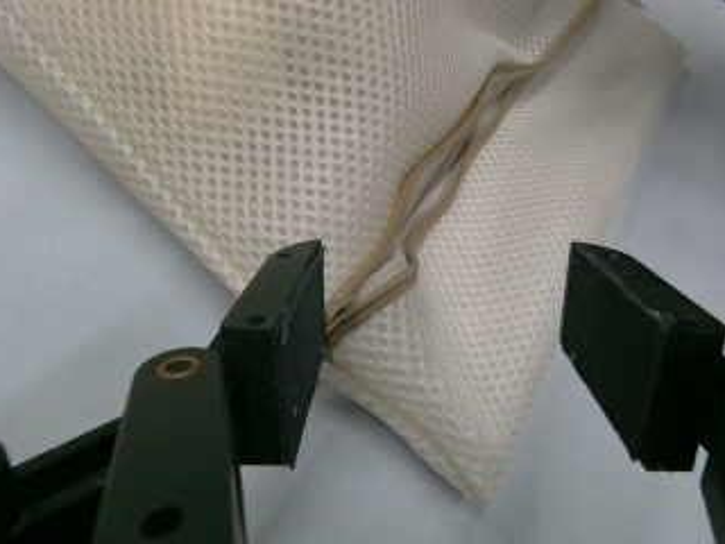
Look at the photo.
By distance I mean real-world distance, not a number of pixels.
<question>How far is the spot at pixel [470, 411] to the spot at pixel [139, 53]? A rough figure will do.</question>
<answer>15 centimeters</answer>
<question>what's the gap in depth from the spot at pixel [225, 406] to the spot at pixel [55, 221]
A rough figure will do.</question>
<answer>9 centimeters</answer>
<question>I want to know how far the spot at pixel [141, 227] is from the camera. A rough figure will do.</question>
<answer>16 centimeters</answer>
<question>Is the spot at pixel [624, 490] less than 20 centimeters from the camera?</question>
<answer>yes</answer>
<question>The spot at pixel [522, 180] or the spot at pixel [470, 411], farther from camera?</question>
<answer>the spot at pixel [522, 180]</answer>
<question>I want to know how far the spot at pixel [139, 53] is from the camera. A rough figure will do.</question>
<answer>16 centimeters</answer>
